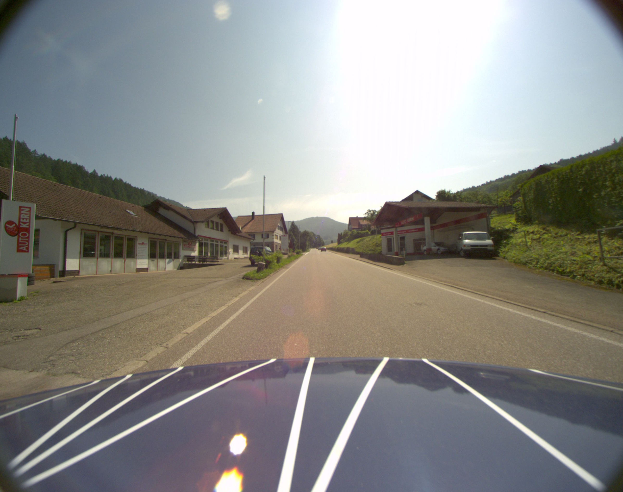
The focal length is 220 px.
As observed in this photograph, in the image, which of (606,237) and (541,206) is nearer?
(606,237)

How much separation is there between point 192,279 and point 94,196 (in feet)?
53.5

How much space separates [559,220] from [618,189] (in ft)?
18.9

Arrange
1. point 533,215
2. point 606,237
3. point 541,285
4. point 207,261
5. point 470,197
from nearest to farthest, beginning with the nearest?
point 541,285
point 606,237
point 533,215
point 207,261
point 470,197

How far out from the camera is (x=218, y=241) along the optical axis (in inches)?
1240

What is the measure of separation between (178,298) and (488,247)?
18.5 meters

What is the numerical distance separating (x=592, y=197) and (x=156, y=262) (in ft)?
95.3

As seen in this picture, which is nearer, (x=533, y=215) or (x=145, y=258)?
(x=533, y=215)

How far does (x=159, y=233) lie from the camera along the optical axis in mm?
20280

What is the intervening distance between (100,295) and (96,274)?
29.4 feet

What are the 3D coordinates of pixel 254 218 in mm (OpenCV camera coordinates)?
(-16683, -8378, 62295)

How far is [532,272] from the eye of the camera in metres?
10.4

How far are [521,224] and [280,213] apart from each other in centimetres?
5254

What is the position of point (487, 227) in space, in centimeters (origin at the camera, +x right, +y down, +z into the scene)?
(1594, -190, 2001)

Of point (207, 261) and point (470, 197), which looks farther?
point (470, 197)

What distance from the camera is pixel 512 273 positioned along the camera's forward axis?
1023 cm

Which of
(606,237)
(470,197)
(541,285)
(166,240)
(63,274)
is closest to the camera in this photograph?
(541,285)

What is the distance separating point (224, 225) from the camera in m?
33.0

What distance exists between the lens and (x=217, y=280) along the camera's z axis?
484 inches

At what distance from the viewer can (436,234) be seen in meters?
27.4

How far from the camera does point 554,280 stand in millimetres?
8617

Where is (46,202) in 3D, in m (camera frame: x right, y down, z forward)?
(-16.98, -2.95, 13.97)

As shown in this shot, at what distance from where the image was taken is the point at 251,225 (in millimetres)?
59400
